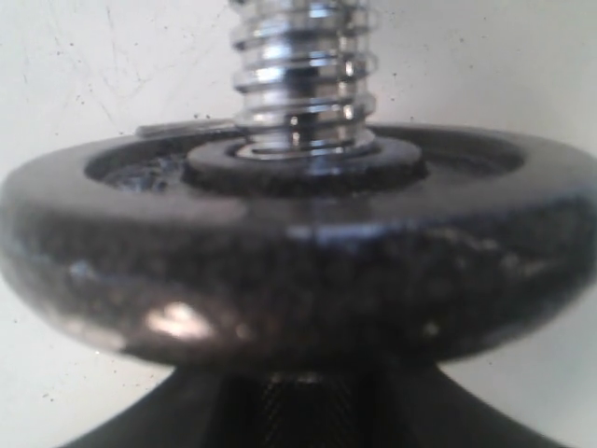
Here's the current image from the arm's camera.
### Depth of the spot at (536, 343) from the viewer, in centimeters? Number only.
16.6

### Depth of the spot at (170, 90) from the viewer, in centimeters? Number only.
13.2

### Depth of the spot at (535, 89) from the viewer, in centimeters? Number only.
15.0

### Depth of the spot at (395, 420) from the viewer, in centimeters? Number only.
6.6

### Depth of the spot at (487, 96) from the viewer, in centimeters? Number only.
14.8

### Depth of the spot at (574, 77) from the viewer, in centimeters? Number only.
15.3

